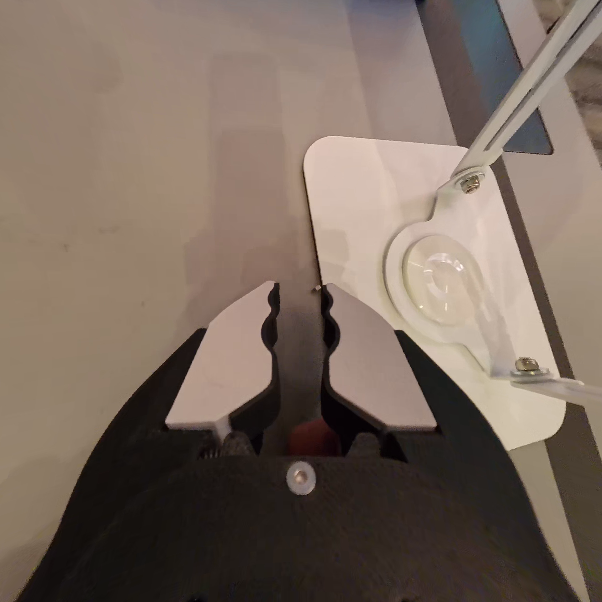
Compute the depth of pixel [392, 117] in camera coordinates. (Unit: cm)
Approximately 20.7 centimeters.
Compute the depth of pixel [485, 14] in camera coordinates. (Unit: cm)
Approximately 27.4 centimeters.
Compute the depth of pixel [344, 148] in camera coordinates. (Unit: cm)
Approximately 18.4 centimeters.
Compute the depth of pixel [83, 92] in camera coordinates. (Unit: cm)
Approximately 15.0 centimeters.
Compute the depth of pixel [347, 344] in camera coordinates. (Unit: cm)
Approximately 8.8 centimeters.
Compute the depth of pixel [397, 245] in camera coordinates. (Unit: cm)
Approximately 17.0 centimeters.
